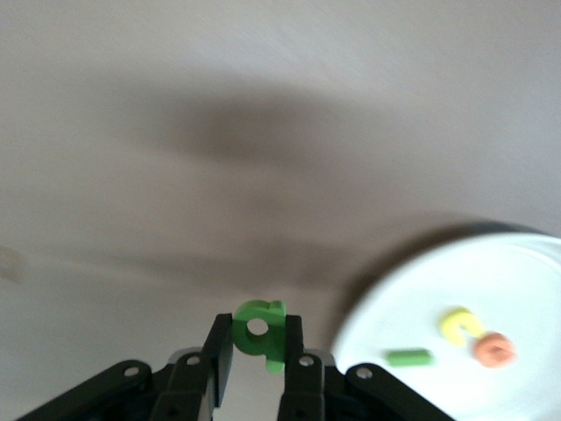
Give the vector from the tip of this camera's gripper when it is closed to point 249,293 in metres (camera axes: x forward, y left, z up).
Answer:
(0.064, 0.012, 0.005)

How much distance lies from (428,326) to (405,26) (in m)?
0.188

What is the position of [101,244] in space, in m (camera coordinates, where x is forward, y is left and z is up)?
(0.214, 0.115, -0.021)

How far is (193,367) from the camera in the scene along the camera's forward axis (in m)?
0.112

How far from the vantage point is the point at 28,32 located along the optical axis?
0.172 metres

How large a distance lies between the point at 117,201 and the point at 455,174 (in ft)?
0.668

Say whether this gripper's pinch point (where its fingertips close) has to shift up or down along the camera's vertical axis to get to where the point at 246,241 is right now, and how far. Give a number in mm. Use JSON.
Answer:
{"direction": "up", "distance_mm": 41}

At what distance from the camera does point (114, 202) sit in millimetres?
204

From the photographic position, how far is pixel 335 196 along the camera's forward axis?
0.672ft

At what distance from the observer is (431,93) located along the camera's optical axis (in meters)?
0.185

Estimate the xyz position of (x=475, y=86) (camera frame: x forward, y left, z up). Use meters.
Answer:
(0.185, -0.106, 0.069)

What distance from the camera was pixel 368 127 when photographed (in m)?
0.191

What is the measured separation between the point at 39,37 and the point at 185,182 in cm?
10.3

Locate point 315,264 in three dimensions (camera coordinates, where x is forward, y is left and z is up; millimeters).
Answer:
(220, -21, -34)

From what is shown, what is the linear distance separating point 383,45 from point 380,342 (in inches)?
7.40

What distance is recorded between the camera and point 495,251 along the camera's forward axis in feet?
0.699

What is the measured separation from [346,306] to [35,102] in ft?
0.733

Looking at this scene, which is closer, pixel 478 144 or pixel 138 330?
pixel 478 144

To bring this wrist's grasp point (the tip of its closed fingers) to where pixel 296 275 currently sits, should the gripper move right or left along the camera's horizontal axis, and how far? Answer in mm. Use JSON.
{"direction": "right", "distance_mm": 20}

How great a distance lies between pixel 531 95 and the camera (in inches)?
7.35

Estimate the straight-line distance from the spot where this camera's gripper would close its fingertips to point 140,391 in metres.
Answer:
0.068

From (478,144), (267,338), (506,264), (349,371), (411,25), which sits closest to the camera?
(349,371)

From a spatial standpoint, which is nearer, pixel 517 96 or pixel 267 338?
pixel 267 338

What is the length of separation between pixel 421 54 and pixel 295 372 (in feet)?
0.548

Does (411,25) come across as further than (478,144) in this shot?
No

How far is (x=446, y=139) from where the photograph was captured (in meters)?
0.194

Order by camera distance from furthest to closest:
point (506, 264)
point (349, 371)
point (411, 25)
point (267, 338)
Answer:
point (506, 264)
point (411, 25)
point (267, 338)
point (349, 371)
